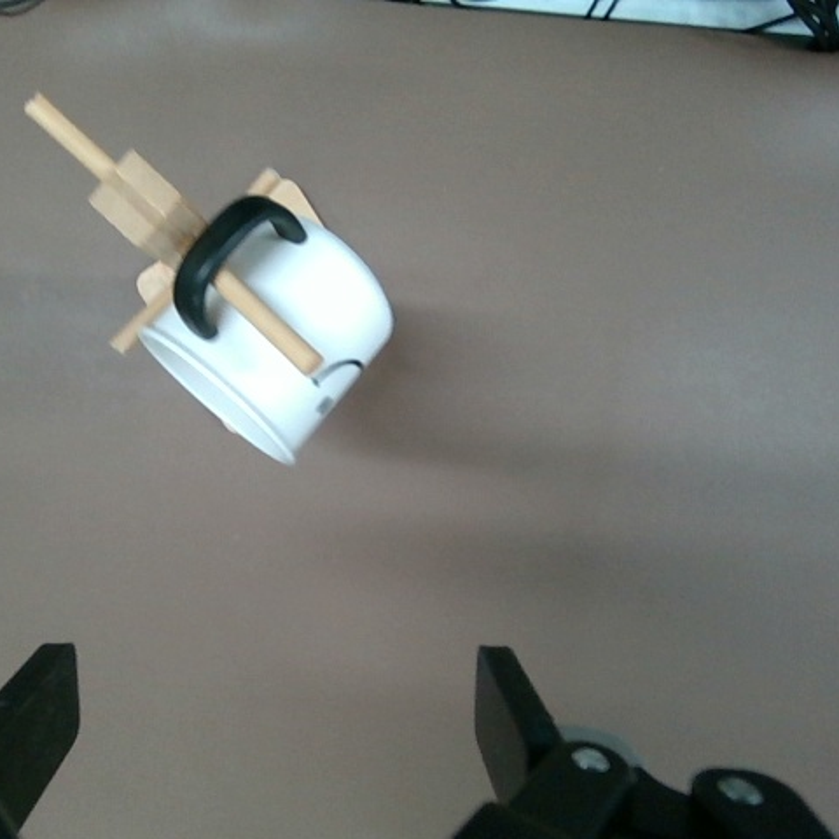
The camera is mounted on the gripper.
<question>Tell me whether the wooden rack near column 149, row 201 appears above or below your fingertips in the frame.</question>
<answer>above</answer>
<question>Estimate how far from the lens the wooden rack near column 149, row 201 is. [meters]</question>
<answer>around 0.244 m</answer>
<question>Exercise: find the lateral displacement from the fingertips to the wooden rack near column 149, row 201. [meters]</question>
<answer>0.052 m to the left</answer>
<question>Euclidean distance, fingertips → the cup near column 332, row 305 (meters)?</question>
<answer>around 0.181 m</answer>
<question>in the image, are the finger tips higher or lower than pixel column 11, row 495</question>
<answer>lower</answer>
